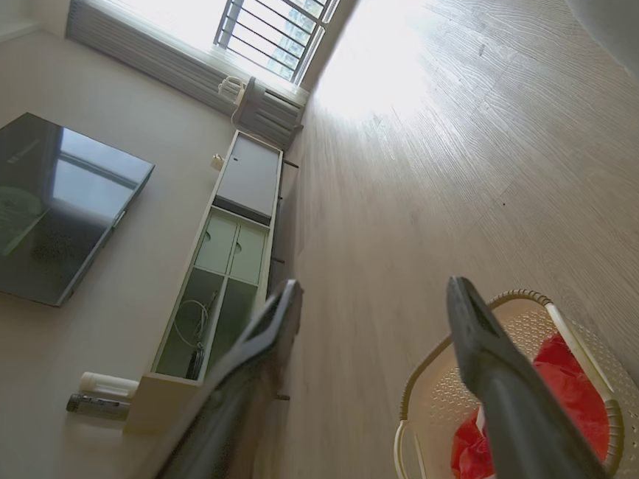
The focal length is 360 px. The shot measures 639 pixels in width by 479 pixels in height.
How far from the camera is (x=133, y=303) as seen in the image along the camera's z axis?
73.81 inches

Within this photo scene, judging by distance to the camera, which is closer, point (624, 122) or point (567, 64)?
point (624, 122)

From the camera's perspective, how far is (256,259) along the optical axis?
72.84 inches

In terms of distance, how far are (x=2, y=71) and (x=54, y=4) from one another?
3.457 feet

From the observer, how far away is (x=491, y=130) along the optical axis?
2.659 ft

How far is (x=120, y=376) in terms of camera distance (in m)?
1.618

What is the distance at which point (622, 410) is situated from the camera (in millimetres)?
287

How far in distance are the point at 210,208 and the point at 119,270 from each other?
1.748 ft

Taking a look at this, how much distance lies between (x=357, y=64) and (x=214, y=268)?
1529mm

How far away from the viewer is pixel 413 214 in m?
1.020

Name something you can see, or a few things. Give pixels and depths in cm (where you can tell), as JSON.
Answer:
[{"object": "low cabinet", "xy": [223, 259], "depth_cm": 175.5}, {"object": "clothing", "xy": [564, 385]}, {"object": "basket", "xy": [629, 414], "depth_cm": 29.8}, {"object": "dark screen", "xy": [10, 201], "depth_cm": 194.7}, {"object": "barred window", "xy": [268, 9]}]

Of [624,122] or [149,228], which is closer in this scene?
[624,122]

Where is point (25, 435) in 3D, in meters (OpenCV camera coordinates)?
(-0.997, 0.667, 1.362)

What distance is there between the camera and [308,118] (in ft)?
10.517

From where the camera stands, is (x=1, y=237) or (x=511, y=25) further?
(x=1, y=237)

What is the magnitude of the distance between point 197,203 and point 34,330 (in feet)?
3.867

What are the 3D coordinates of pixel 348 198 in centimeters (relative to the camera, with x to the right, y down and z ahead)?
(13.0, -17.7, 157.7)

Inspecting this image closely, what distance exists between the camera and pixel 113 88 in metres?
3.193
